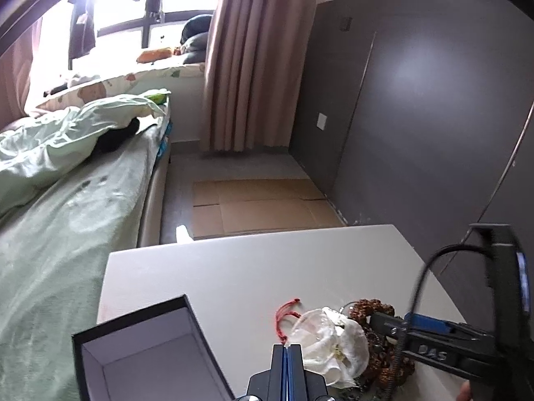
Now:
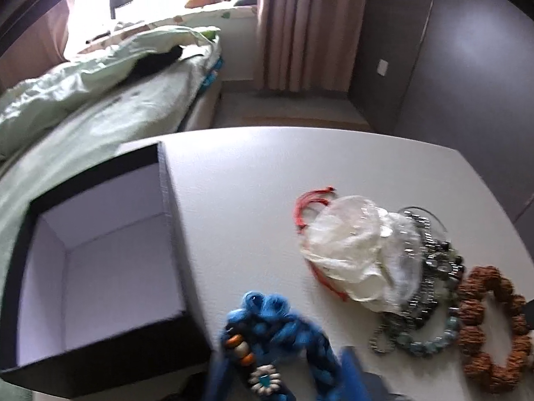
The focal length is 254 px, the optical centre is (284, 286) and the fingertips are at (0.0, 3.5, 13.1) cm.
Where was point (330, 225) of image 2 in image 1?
[301, 336]
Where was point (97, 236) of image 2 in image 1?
[128, 354]
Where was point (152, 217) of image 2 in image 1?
[178, 338]
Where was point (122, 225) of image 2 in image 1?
[150, 346]
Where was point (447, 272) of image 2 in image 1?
[380, 348]
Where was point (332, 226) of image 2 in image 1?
[303, 336]
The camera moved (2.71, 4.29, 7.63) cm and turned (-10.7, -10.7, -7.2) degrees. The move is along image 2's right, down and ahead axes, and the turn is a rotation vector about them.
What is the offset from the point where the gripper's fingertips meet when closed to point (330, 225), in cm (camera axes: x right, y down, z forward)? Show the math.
In image 1: (301, 336)
Lens distortion: small
With the camera's turn undone = (301, 336) rotated by (10.7, 10.7, 7.2) degrees = (345, 293)
Disparity in y = 293 - 225 = 68 px
Pixels from centre = 293 - 286 = 7 px
Depth = (focal length × move down - pixels from centre × move ahead) / disparity = (254 × 4.29 - 7 × 7.63) / 68 = (1089.66 - 53.41) / 68 = 1036.25 / 68 = 15.2 cm
Right of the camera ≈ 2.9 cm
Down from the camera ≈ -3.8 cm
From the fingertips = (right, down, depth) - fingertips = (2.9, -3.8, 15.2) - (0.0, 3.5, 13.1) = (2.9, -7.3, 2.1) cm
Between the fingers? no
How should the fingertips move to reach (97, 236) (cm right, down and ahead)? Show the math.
In image 1: (128, 354)
Lens distortion: too large to triangulate
Depth by eye ≈ 14.2 cm
Right of the camera ≈ -13.4 cm
Down from the camera ≈ -3.6 cm
From the fingertips = (right, down, depth) - fingertips = (-13.4, -3.6, 14.2) - (0.0, 3.5, 13.1) = (-13.4, -7.1, 1.1) cm
Between the fingers? no
